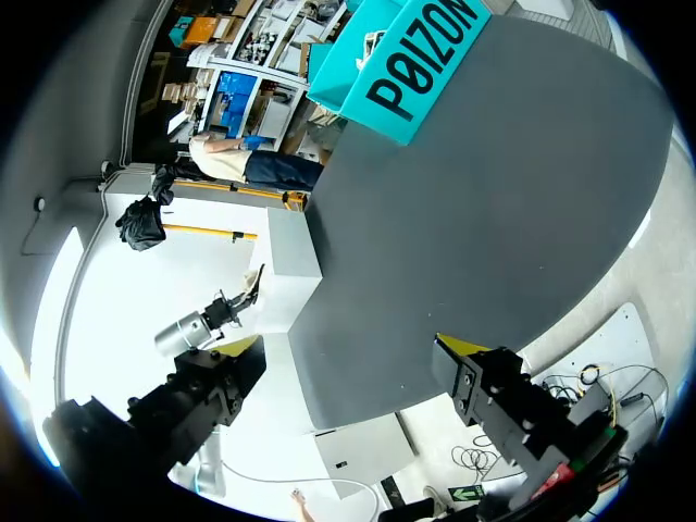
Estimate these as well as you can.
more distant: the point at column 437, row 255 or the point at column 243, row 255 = the point at column 243, row 255
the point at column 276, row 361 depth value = 151 centimeters
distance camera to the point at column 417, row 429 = 111 centimeters
